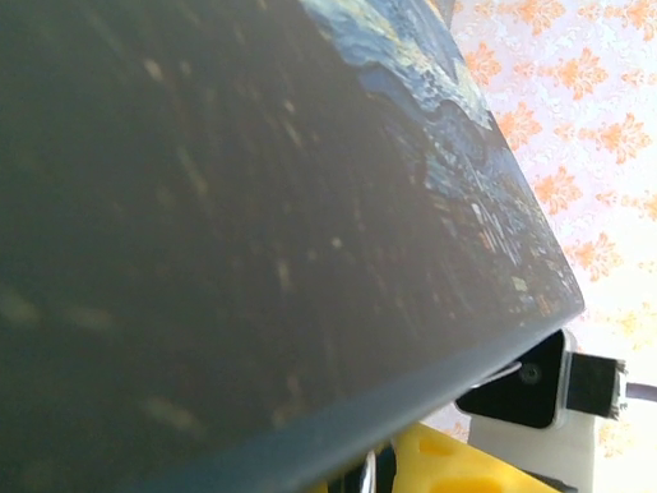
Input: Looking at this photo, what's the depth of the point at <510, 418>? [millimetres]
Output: about 195 mm
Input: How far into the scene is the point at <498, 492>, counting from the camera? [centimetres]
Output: about 6.5 cm
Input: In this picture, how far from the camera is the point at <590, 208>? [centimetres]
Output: about 59.4 cm
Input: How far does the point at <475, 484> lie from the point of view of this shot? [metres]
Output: about 0.068 m
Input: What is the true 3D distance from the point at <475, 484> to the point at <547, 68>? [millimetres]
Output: about 647 mm
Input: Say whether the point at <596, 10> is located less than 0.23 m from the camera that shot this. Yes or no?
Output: no
